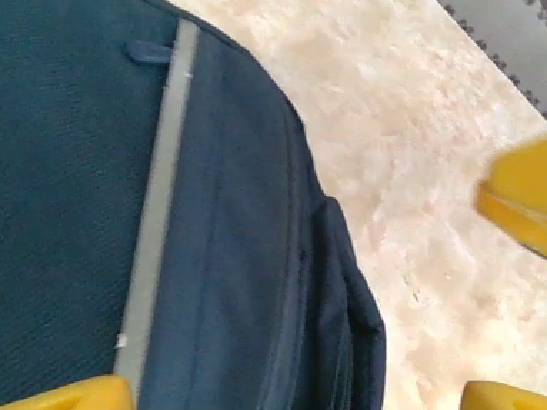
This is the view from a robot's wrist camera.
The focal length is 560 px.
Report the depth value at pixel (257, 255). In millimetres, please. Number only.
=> 249
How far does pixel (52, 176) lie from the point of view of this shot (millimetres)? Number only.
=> 225
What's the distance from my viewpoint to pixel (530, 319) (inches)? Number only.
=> 17.3
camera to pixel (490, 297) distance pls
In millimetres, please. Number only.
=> 431
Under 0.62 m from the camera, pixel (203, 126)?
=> Yes.
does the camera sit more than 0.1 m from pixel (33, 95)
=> Yes.
